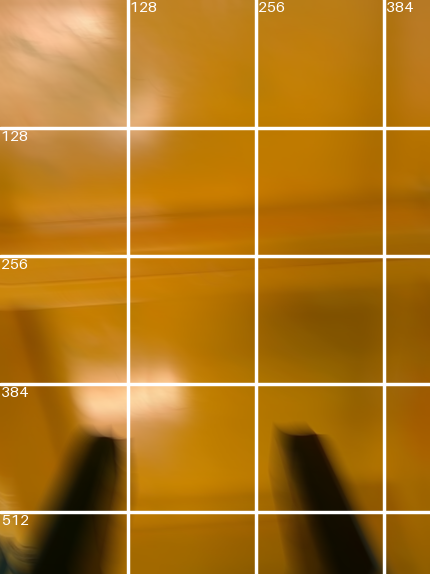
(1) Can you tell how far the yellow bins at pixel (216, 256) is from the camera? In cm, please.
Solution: Roughly 18.3 cm.
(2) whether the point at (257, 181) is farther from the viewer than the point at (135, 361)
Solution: No.
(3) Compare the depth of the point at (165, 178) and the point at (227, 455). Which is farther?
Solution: The point at (227, 455).
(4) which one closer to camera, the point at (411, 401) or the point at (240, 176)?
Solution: The point at (240, 176).
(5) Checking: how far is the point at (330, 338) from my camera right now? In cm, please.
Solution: Roughly 27.4 cm.
